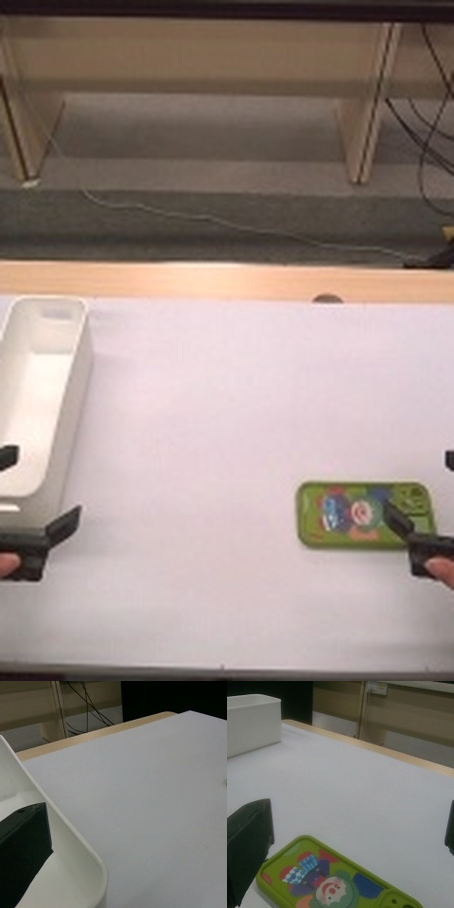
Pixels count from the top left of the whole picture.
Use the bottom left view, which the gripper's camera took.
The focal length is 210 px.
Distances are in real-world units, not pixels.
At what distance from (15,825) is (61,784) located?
0.930 ft

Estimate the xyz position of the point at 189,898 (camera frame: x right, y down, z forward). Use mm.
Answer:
(72, 98, 187)

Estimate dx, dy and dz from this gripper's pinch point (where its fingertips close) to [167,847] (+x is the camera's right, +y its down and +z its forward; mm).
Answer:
(44, 55, 123)

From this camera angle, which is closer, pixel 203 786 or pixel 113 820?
pixel 113 820

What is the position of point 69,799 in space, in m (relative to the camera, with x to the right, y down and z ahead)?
(-0.065, 0.008, 0.316)

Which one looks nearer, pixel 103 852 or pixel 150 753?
pixel 103 852

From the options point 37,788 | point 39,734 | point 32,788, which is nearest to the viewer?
point 37,788

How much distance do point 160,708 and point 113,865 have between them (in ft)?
4.866

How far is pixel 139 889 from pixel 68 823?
10.8cm

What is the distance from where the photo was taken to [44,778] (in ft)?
1.207

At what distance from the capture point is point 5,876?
0.215 ft

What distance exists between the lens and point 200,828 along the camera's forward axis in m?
0.256

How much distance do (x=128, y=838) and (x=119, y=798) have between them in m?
0.079

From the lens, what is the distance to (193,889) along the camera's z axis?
0.634ft

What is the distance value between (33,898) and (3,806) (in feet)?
0.518

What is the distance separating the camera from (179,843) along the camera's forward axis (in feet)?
0.785

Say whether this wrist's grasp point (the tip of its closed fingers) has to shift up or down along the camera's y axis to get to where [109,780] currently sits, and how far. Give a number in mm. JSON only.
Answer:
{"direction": "up", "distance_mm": 31}

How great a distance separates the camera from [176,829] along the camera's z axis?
0.843ft

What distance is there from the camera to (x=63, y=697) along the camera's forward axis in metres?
1.655

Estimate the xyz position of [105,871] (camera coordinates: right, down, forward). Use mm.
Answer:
(-4, 42, 113)

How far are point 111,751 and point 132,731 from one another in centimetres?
12.9

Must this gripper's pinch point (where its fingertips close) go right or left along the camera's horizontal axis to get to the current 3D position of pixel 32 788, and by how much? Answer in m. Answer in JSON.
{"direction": "left", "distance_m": 0.095}

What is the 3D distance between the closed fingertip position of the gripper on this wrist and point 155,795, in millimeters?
208

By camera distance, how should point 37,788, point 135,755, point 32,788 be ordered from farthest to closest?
point 135,755 > point 32,788 > point 37,788

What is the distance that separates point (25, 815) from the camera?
0.261 feet

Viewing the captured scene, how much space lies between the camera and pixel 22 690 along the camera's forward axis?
4.865 ft

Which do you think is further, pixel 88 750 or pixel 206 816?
pixel 88 750
